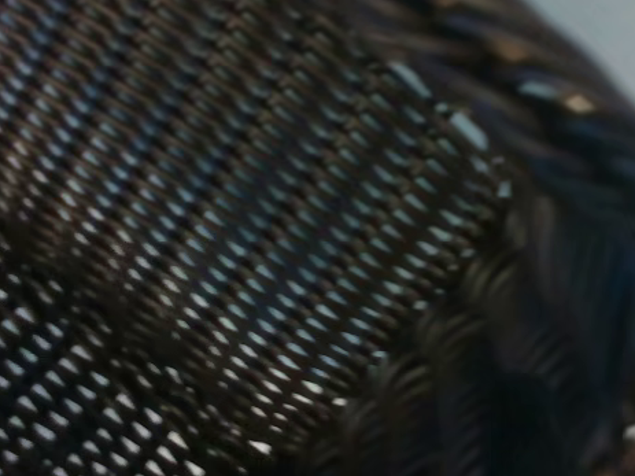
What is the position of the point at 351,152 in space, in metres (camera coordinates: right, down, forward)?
(0.014, -0.035, 0.286)

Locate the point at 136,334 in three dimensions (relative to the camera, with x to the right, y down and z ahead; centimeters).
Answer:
(-7.6, 4.0, 30.8)

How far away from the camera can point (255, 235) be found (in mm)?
294

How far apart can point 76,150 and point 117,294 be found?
0.206ft

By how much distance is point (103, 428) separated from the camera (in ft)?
1.016

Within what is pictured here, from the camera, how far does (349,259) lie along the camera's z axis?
0.290 m

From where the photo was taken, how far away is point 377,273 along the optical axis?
11.45 inches

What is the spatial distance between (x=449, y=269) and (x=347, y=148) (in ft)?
0.213

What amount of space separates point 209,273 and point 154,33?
0.102m

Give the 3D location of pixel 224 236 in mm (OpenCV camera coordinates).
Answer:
(-38, -1, 295)

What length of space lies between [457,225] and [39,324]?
18.2cm

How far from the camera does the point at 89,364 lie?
1.022 feet

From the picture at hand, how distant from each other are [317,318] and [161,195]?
8.3cm

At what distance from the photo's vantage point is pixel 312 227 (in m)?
0.291

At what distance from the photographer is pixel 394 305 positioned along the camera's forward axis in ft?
0.965

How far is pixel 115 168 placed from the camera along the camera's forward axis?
0.298 metres

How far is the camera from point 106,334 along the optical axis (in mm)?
310

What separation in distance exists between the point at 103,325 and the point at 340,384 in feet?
0.341
